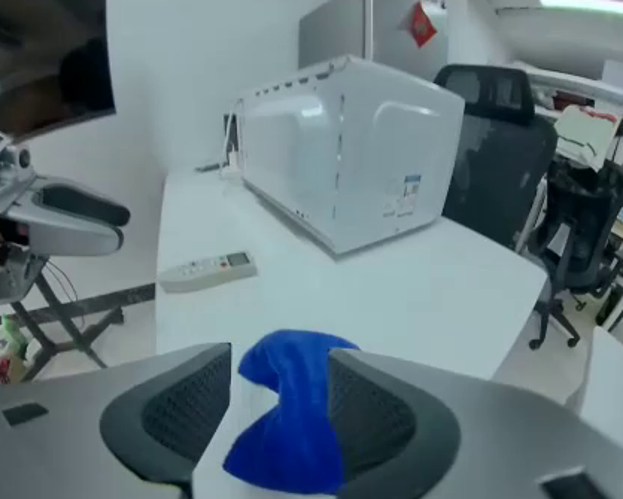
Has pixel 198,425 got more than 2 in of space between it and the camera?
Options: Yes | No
Yes
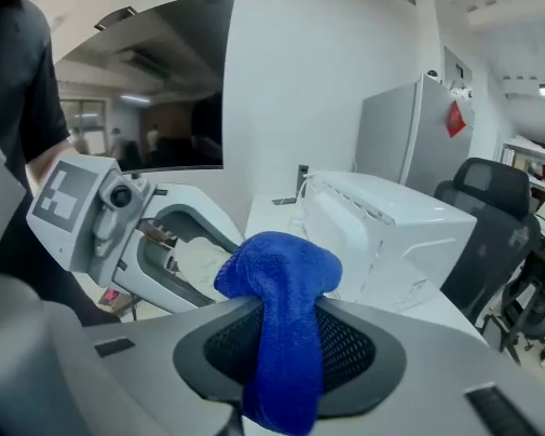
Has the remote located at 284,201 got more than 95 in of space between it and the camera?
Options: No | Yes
No
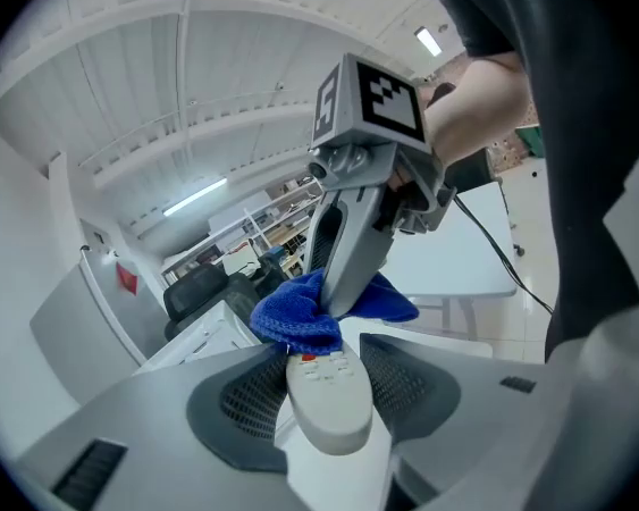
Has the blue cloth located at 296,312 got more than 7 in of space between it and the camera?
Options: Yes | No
No
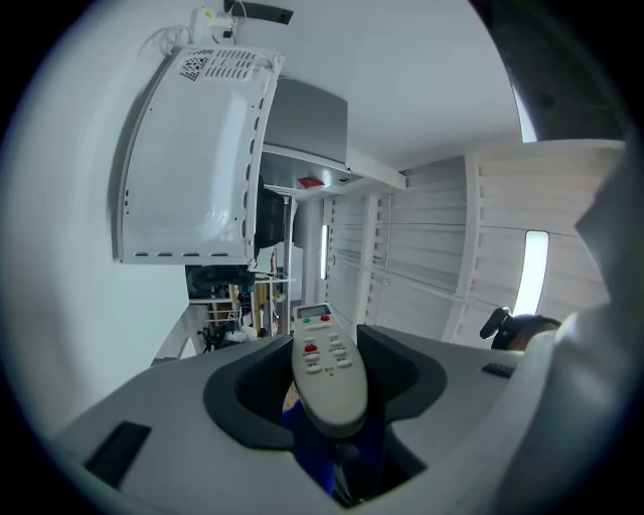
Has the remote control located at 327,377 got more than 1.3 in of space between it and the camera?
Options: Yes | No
Yes
